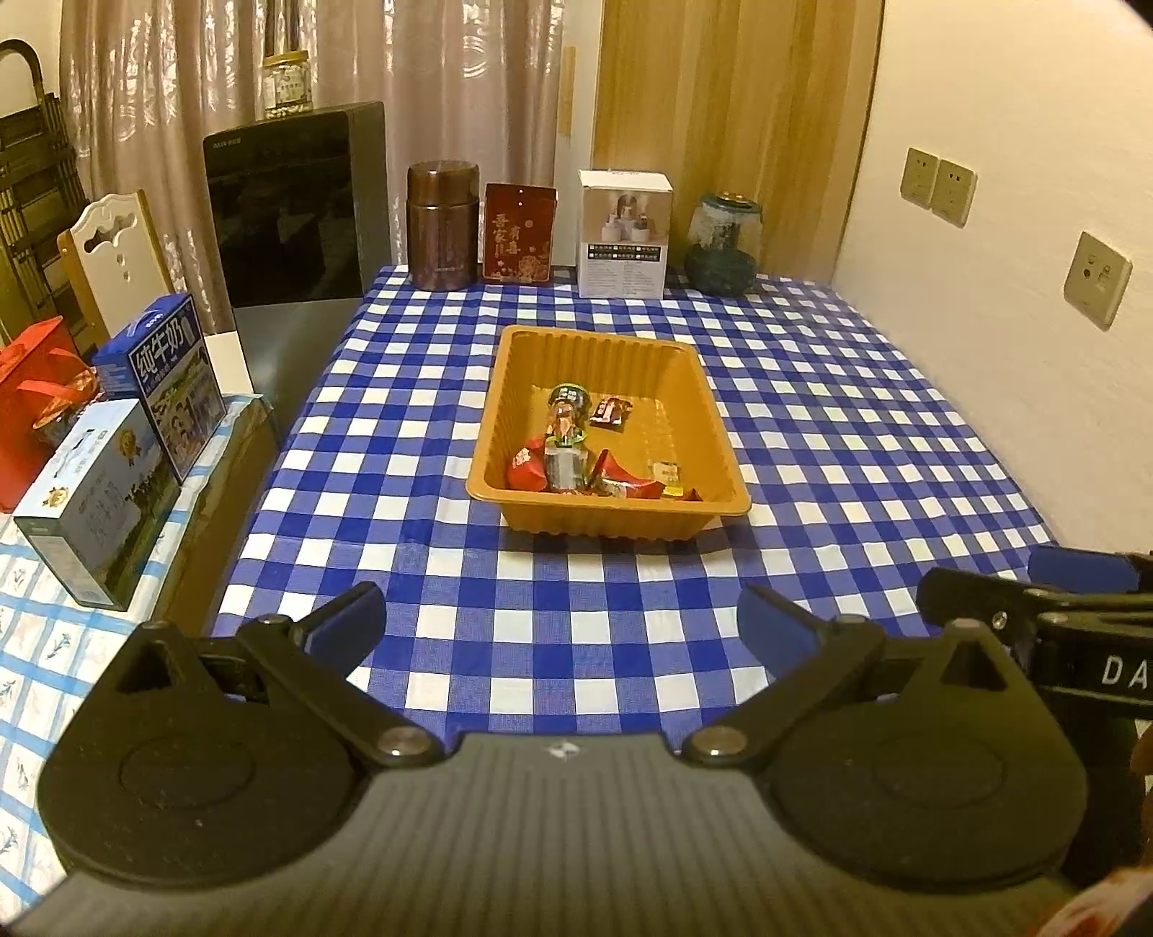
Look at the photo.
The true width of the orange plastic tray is 215 mm.
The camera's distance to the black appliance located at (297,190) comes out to 828 mm.
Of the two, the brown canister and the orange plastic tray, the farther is the brown canister.
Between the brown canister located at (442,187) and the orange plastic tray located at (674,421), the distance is 490 mm.
